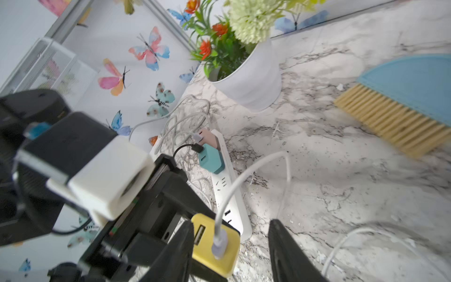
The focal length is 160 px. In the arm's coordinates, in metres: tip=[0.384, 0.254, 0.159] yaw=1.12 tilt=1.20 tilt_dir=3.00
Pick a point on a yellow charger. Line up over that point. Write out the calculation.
Yellow charger: at (221, 265)
Going straight down, the gripper lands at: (304, 248)
Gap right in the image ~ -0.013 m
Gap up in the image ~ -0.016 m
Image right, in the arm's axes = (cos(yaw), sin(yaw)) = (cos(1.12), sin(1.12)) = (0.436, 0.900)
Image up, in the arm's axes = (-sin(yaw), cos(yaw)) = (-0.900, 0.436)
Move = gap right * image right + gap up * image up = -0.013 * (0.436, 0.900) + (-0.016) * (-0.900, 0.436) = (0.009, -0.019) m
Target = tip + move = (0.384, 0.254) + (0.009, -0.019) = (0.393, 0.235) m
Length of the move = sqrt(0.009**2 + (-0.019)**2) = 0.021 m
Lined up before the move (within 0.02 m)? 0.021 >= 0.02, so no
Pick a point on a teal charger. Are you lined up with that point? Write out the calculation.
Teal charger: at (210, 157)
Going straight down, the gripper lands at: (304, 248)
Gap right in the image ~ -0.109 m
Gap up in the image ~ 0.128 m
Image right, in the arm's axes = (cos(yaw), sin(yaw)) = (cos(1.12), sin(1.12)) = (0.436, 0.900)
Image up, in the arm's axes = (-sin(yaw), cos(yaw)) = (-0.900, 0.436)
Move = gap right * image right + gap up * image up = -0.109 * (0.436, 0.900) + 0.128 * (-0.900, 0.436) = (-0.163, -0.042) m
Target = tip + move = (0.384, 0.254) + (-0.163, -0.042) = (0.221, 0.212) m
Length of the move = sqrt((-0.163)**2 + (-0.042)**2) = 0.168 m
Lined up (within 0.02 m)? 0.168 >= 0.02, so no
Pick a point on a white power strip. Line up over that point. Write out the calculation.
White power strip: at (235, 216)
Going straight down, the gripper lands at: (304, 248)
Gap right in the image ~ -0.085 m
Gap up in the image ~ 0.040 m
Image right, in the arm's axes = (cos(yaw), sin(yaw)) = (cos(1.12), sin(1.12)) = (0.436, 0.900)
Image up, in the arm's axes = (-sin(yaw), cos(yaw)) = (-0.900, 0.436)
Move = gap right * image right + gap up * image up = -0.085 * (0.436, 0.900) + 0.040 * (-0.900, 0.436) = (-0.073, -0.059) m
Target = tip + move = (0.384, 0.254) + (-0.073, -0.059) = (0.311, 0.195) m
Length of the move = sqrt((-0.073)**2 + (-0.059)**2) = 0.094 m
Lined up before the move (within 0.02 m)? 0.094 >= 0.02, so no
